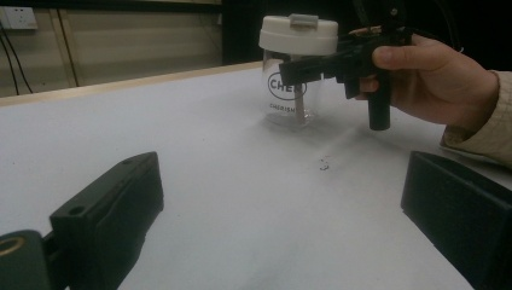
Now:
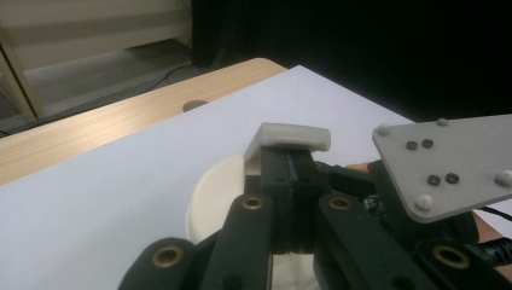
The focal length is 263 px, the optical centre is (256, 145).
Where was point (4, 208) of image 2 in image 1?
[133, 94]
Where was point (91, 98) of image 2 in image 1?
hidden
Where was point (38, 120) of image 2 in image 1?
hidden
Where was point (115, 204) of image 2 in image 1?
[197, 97]
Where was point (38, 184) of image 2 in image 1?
[148, 89]
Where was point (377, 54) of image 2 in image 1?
hidden
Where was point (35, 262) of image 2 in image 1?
[157, 111]
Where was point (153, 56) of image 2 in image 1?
hidden
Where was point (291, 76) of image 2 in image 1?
hidden
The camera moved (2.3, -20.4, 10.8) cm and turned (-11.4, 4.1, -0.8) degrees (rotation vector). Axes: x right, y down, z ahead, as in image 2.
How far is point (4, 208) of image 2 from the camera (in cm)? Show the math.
Same point in image 1: (133, 94)
Lens distortion: small
Corrected for the turn = (133, 94) rotated by (11.4, -4.1, 0.8) degrees = (102, 31)
Disparity in y = 31 - 208 = -177 px
Pixels from centre = 31 - 145 = -114 px
Depth = (focal length * move down - pixels from centre * move ahead) / disparity = (263 * (-20.4) - (-114) * 10.8) / (-177) = (-5365.2 - (-1231.2)) / (-177) = -4134 / (-177) = 23.4 cm
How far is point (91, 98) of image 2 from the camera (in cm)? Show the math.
Same point in image 1: hidden, so can't triangulate
Estimated depth ≈ 144.8 cm
